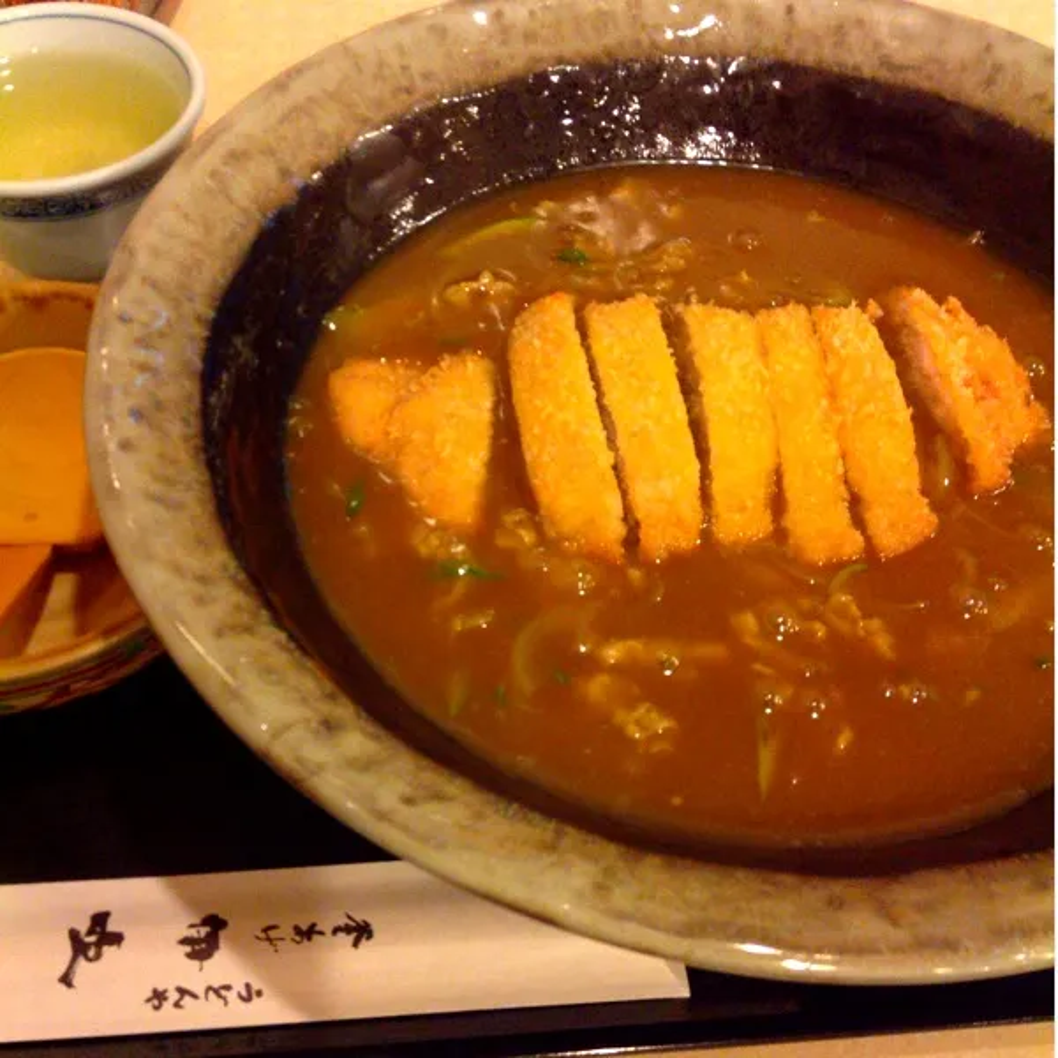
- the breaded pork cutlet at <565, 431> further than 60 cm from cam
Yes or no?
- No.
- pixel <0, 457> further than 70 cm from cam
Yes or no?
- No.
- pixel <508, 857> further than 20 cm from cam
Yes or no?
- Yes.
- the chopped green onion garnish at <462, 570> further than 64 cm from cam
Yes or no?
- No.
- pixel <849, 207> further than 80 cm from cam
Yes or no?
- No.
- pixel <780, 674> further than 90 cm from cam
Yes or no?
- No.
